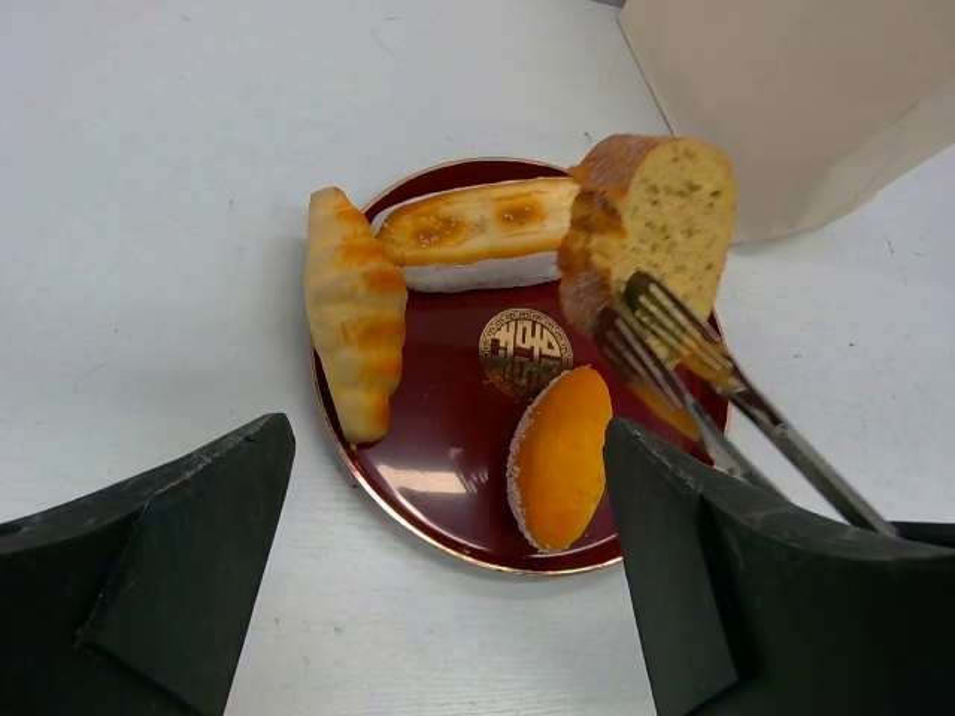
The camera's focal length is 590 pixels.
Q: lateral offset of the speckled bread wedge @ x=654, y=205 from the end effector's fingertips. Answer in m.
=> 0.086 m right
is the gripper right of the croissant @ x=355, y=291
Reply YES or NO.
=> YES
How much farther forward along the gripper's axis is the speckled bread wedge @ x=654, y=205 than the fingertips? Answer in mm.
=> 134 mm
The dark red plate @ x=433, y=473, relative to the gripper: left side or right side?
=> Left
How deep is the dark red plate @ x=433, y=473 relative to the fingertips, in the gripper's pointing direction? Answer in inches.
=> 4.0 in
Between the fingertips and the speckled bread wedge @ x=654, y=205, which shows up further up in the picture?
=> The speckled bread wedge @ x=654, y=205
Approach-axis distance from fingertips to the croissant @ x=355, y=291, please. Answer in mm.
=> 152 mm
